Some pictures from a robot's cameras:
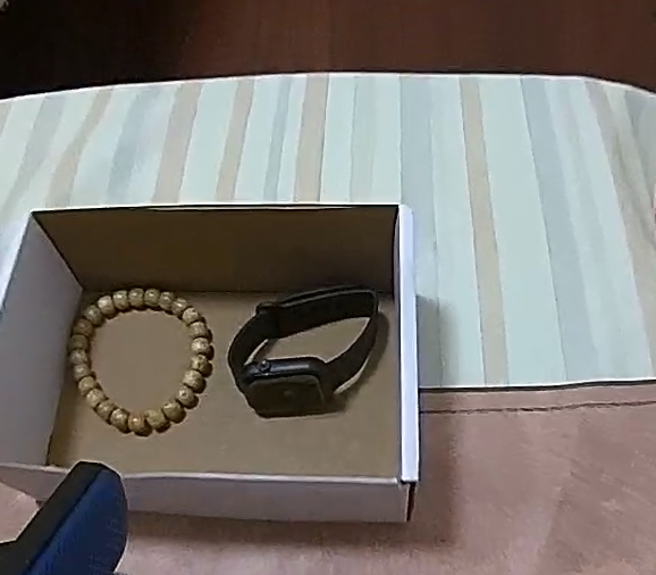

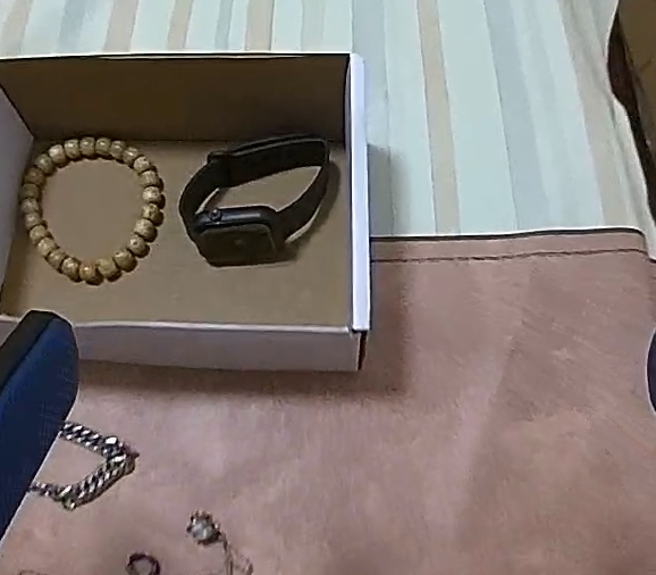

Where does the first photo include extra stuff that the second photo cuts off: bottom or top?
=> top
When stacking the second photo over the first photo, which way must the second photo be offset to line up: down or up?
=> down
